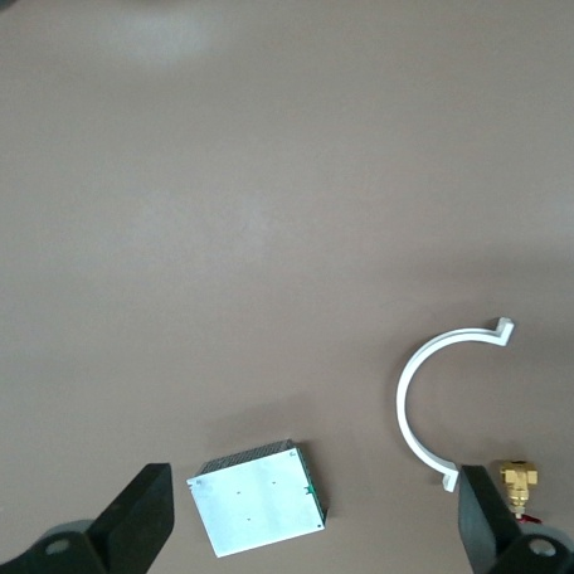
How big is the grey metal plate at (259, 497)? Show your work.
Real size ≈ 13.4 cm
Edges: (198, 514), (312, 482)
Apparent size = sqrt((312 - 198)^2 + (514 - 482)^2) = 118 px
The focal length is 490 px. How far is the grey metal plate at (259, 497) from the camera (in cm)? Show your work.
Depth = focal length * real size / apparent size = 490 * 13.4 / 118 = 55.6 cm
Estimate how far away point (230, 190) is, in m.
0.53
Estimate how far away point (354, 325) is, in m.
0.54
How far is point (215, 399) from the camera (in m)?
0.56
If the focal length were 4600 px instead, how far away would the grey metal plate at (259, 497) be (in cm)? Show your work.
Depth = focal length * real size / apparent size = 4600 * 13.4 / 118 = 522.4 cm
